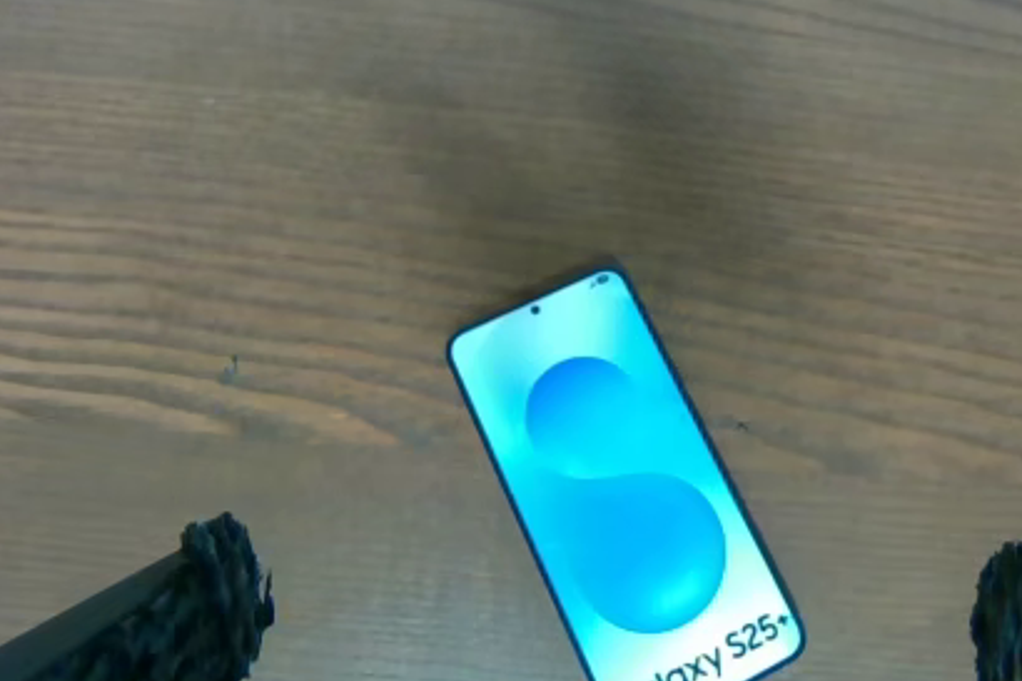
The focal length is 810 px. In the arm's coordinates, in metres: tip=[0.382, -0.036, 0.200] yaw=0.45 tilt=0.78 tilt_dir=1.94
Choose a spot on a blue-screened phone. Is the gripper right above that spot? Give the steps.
Blue-screened phone: at (619, 497)
Where the gripper would land: (570, 577)
Error right in the image ≈ 0.017 m
Error up in the image ≈ 0.028 m
Image right, in the arm's axes = (cos(yaw), sin(yaw)) = (cos(0.45), sin(0.45)) = (0.900, 0.435)
Image up, in the arm's axes = (-sin(yaw), cos(yaw)) = (-0.435, 0.900)
Move = error right × image right + error up × image up = 0.017 × (0.900, 0.435) + 0.028 × (-0.435, 0.900) = (0.003, 0.033) m
New position = tip + move = (0.382, -0.036) + (0.003, 0.033) = (0.385, -0.003) m
Length of the move = √(0.003² + 0.033²) = 0.033 m
Lined up (within 0.02 m)? 0.033 ≥ 0.02, so no
